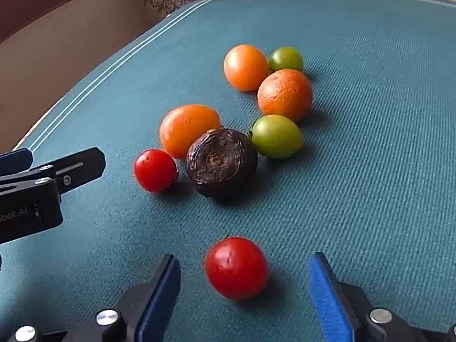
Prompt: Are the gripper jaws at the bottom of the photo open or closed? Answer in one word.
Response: Open

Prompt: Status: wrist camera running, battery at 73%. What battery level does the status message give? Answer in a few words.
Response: 73% battery

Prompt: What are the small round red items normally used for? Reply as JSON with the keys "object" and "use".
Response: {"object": "small round red item", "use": "eating"}

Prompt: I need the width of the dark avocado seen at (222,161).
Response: 4.1 cm

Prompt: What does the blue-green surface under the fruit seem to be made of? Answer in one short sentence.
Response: It seems to be made of ribbed or woven fabric.

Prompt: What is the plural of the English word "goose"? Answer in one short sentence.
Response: The plural of "goose" is "geese".

